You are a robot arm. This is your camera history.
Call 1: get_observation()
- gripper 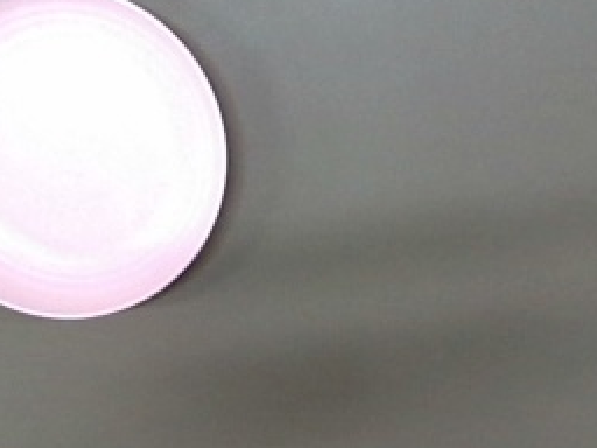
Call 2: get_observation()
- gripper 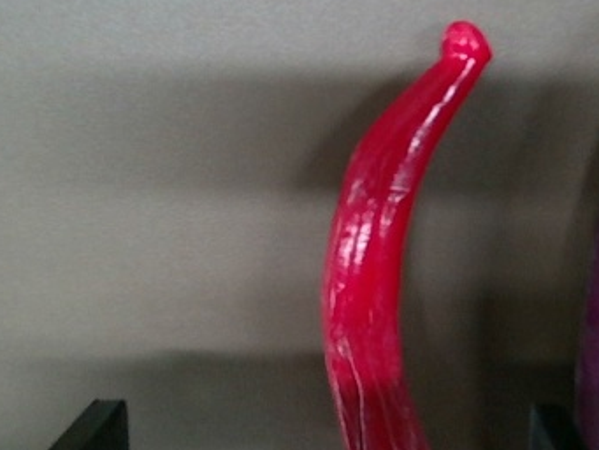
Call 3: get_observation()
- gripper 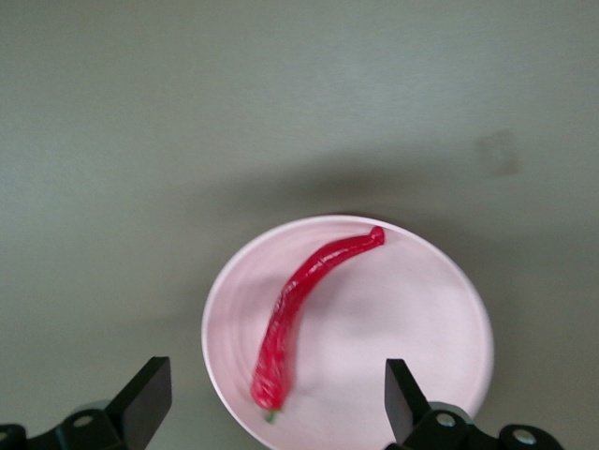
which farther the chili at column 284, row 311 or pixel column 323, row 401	pixel column 323, row 401
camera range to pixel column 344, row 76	0.23 metres
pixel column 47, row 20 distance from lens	0.25 metres
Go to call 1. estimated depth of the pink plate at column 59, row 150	0.56 metres
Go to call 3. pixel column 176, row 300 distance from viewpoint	0.29 metres
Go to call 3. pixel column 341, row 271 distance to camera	0.26 metres
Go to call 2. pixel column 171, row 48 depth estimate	0.16 metres
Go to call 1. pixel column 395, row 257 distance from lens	0.56 metres
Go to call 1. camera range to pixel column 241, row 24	0.54 metres
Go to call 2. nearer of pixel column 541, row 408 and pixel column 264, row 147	pixel column 541, row 408
